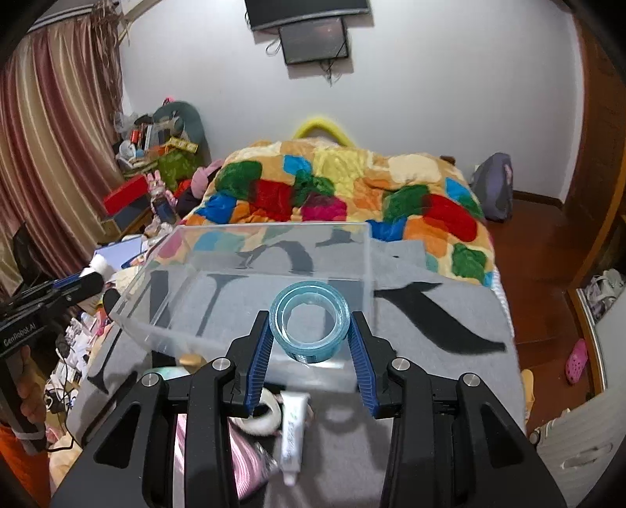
Q1. If you measured from the camera, would the surface at 218,93 or the surface at 320,177 be closer?
A1. surface at 320,177

Q2. Give me the range from the camera to the surface at 261,74. (Unit: meters)
A2. 1.24

Q3. Say the depth of the surface at 218,109. (Unit: meters)
A3. 1.44

Q4. What's the range from the camera to the surface at 327,79? (Unit: meters)
A4. 1.21

